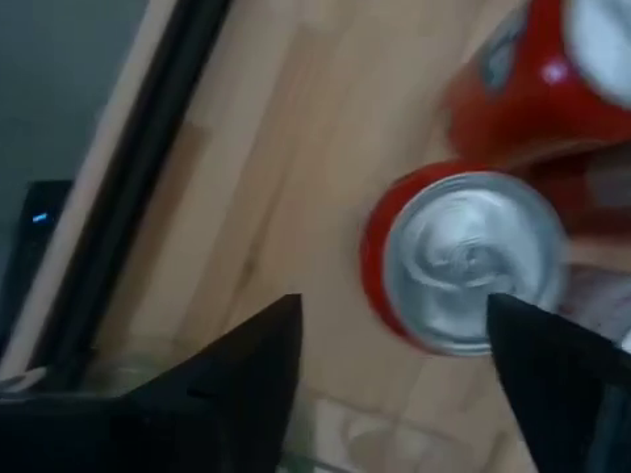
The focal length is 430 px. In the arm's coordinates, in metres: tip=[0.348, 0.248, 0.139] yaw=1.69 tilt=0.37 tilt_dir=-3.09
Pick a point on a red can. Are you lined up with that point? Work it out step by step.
Red can: at (460, 260)
Spot straight below the gripper: (385, 306)
Error right in the picture ≈ 0.021 m
Error up in the picture ≈ 0.014 m
Picture right, in the arm's axes = (cos(yaw), sin(yaw)) = (cos(1.69), sin(1.69)) = (-0.119, 0.993)
Picture up, in the arm's axes = (-sin(yaw), cos(yaw)) = (-0.993, -0.119)
Move = error right × picture right + error up × picture up = 0.021 × (-0.119, 0.993) + 0.014 × (-0.993, -0.119) = (-0.016, 0.019) m
New position = tip + move = (0.348, 0.248) + (-0.016, 0.019) = (0.332, 0.267) m
Distance to move = √((-0.016)² + 0.019²) = 0.025 m
Lined up (within 0.02 m)? 0.025 ≥ 0.02, so no
